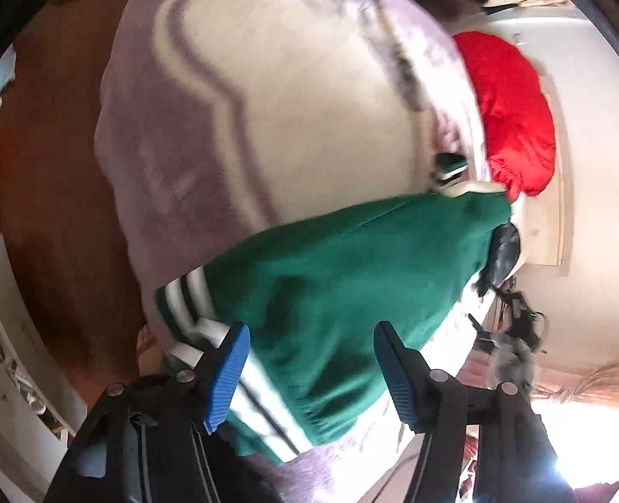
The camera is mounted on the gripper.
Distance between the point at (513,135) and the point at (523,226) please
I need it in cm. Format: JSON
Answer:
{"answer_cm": 76.1}
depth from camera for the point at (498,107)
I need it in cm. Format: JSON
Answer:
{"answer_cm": 74.9}
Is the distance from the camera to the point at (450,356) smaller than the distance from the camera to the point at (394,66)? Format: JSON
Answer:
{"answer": false}
